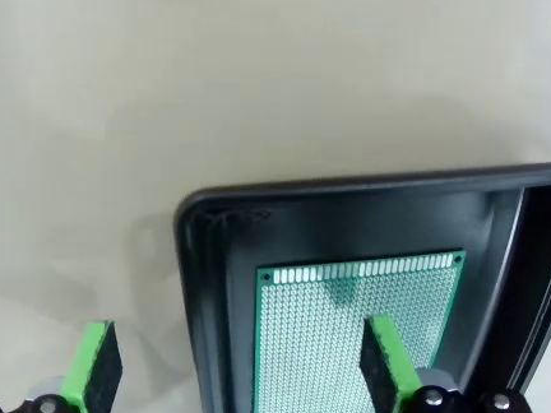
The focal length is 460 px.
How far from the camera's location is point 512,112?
0.475 ft

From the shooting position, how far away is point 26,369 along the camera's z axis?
160mm

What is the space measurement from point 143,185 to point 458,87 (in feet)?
0.34

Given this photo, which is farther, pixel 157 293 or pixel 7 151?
pixel 157 293

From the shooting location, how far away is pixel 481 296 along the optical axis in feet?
0.59

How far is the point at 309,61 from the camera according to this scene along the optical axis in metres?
0.13

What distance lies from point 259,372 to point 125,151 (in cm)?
10.3

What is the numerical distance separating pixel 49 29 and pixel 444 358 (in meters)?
0.20

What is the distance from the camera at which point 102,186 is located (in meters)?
0.13

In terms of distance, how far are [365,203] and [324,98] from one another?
0.04 metres

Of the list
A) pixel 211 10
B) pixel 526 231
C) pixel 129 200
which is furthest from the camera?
pixel 526 231

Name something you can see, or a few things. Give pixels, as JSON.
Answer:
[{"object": "thin green circuit board", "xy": [355, 353]}]

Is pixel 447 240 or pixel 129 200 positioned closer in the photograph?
pixel 129 200

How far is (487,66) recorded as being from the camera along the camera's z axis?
136 millimetres

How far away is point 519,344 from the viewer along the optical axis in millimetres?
168

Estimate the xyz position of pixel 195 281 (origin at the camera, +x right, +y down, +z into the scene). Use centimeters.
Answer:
(-2.1, 2.0, 11.8)

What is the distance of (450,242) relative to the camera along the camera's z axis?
0.17 metres

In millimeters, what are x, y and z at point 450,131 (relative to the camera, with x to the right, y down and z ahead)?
(59, -24, 144)
